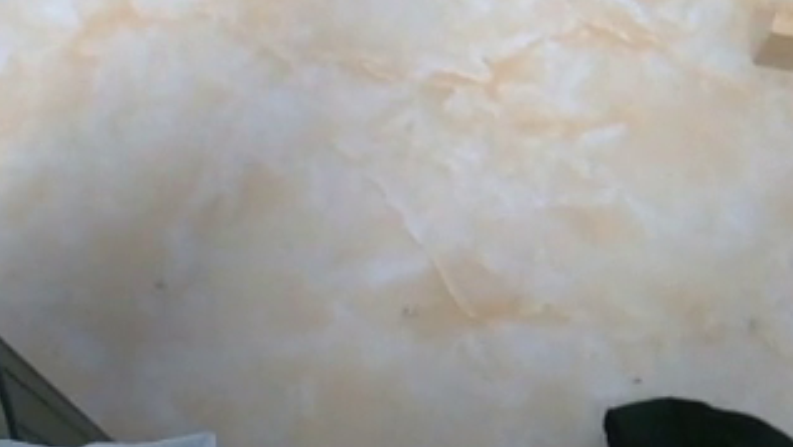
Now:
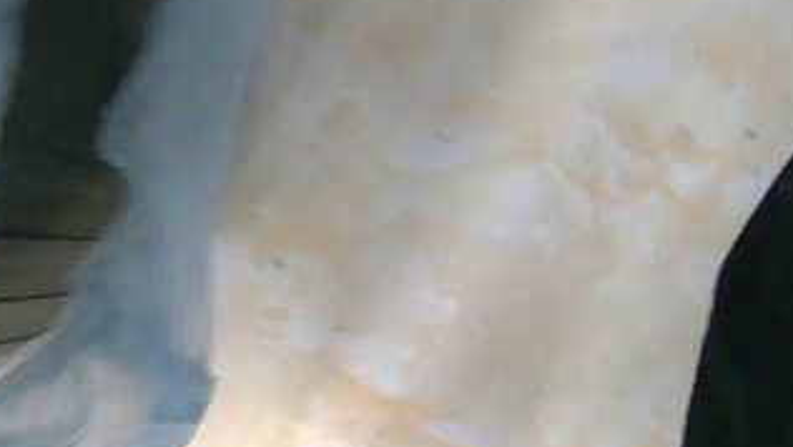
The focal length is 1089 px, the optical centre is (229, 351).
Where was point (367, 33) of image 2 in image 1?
out of view
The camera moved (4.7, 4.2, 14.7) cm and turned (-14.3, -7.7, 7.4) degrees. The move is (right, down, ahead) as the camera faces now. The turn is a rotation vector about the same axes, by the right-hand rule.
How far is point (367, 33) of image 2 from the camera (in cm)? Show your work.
Same point in image 1: out of view, so can't triangulate
Estimated depth: about 26.2 cm
